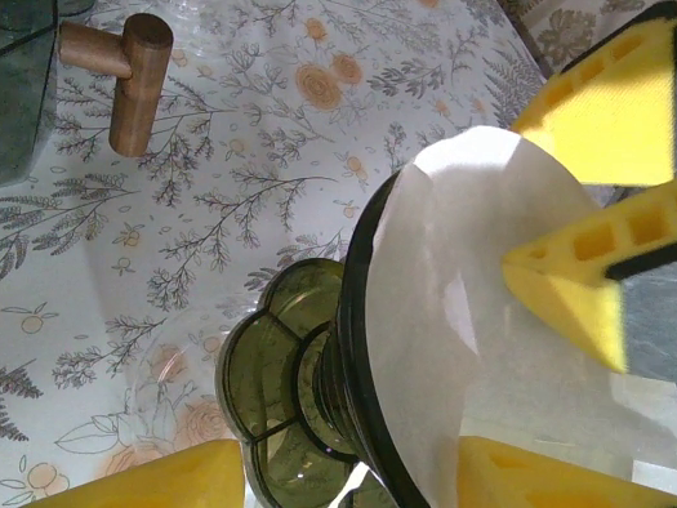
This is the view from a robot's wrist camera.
- gripper cam: up or down to line up with the wooden handle near (136, 57)?
= up
- The wooden handle near (136, 57) right of the gripper? Yes or no?
= no
- Approach-axis distance from fingertips to the wooden handle near (136, 57), please. [m] Roughly is fine.
= 0.15
